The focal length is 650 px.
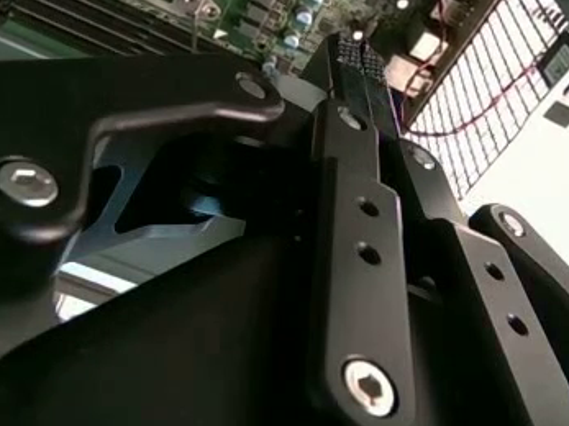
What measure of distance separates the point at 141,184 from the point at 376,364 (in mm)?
57

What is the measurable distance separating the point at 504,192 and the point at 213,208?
138mm

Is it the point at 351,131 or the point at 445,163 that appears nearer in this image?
the point at 351,131

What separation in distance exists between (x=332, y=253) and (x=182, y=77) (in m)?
0.044

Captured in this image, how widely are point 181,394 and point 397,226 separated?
0.044m

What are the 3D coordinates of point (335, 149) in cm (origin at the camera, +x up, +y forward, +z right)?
(1.1, 11.3, 0.9)

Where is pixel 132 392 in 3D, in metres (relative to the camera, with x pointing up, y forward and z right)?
(-0.018, 0.065, -0.015)

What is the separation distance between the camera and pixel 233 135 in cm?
11.3

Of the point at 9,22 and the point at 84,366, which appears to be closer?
the point at 84,366

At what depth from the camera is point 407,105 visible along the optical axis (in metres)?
0.355

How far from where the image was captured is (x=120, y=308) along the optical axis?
7.4 centimetres

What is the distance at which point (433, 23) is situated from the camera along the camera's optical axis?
323mm

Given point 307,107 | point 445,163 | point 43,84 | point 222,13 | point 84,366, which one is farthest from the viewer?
point 222,13

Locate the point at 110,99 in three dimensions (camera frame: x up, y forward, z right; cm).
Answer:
(1.7, 9.5, -2.5)

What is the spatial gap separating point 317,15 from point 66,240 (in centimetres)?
29.2

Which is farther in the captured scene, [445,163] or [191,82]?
[445,163]

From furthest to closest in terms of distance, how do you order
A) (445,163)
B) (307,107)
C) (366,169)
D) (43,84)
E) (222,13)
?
(222,13) → (445,163) → (307,107) → (366,169) → (43,84)

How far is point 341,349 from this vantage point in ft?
0.232

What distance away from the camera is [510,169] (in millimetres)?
218

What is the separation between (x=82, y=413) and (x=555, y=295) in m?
0.083

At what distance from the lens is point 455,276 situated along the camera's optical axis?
0.100 meters

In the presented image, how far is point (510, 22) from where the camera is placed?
27.5 centimetres

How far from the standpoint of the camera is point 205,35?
355 mm
